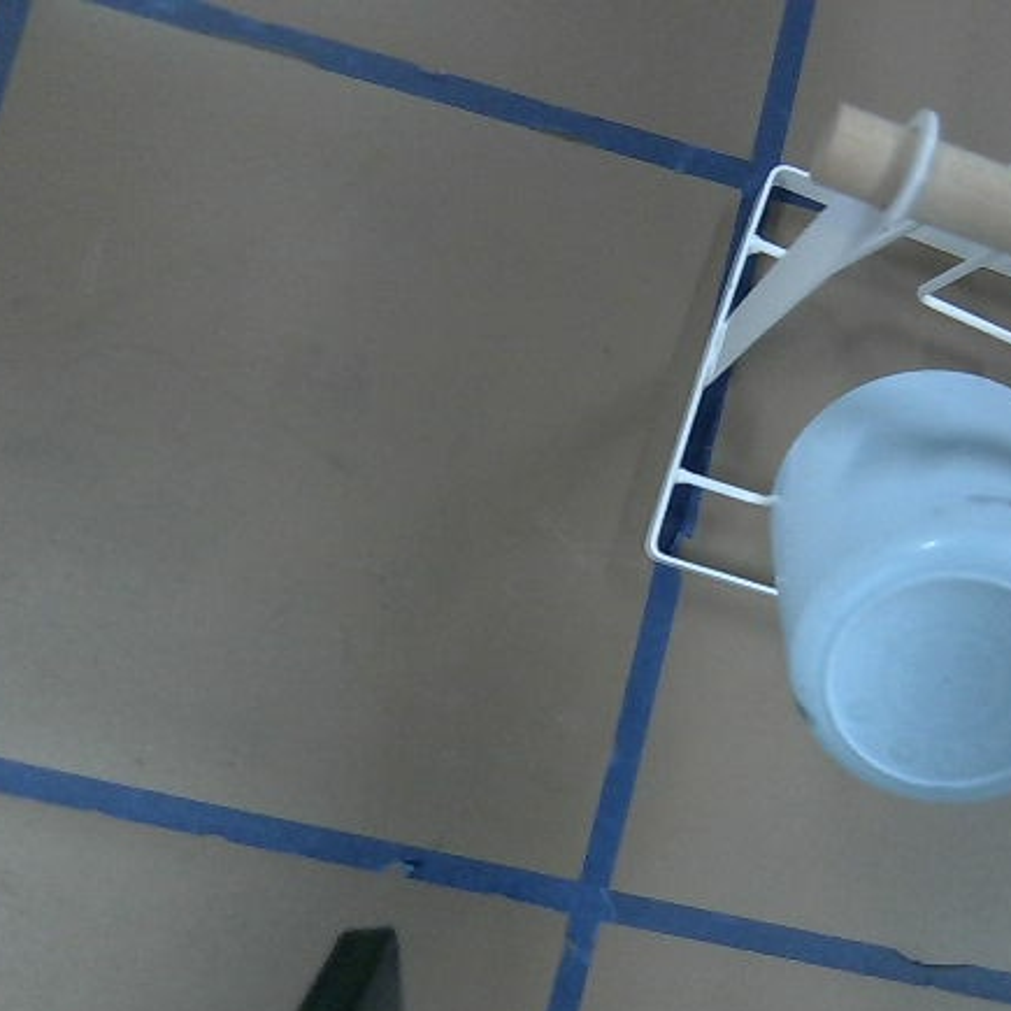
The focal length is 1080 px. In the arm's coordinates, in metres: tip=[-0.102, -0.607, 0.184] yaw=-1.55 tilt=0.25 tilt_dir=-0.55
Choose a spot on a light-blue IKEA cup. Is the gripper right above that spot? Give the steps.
Light-blue IKEA cup: at (940, 586)
Where the gripper would land: (605, 800)
Gap right in the image: about 0.044 m
Gap up in the image: about 0.054 m
Image right, in the arm's axes = (cos(yaw), sin(yaw)) = (cos(-1.55), sin(-1.55)) = (0.021, -1.000)
Image up, in the arm's axes = (-sin(yaw), cos(yaw)) = (1.000, 0.021)
Move = gap right * image right + gap up * image up = 0.044 * (0.021, -1.000) + 0.054 * (1.000, 0.021) = (0.055, -0.043) m
Goal = tip + move = (-0.102, -0.607) + (0.055, -0.043) = (-0.047, -0.650) m
Length of the move = sqrt(0.055^2 + (-0.043)^2) = 0.070 m
Lined up (within 0.02 m)? 0.070 >= 0.02, so no
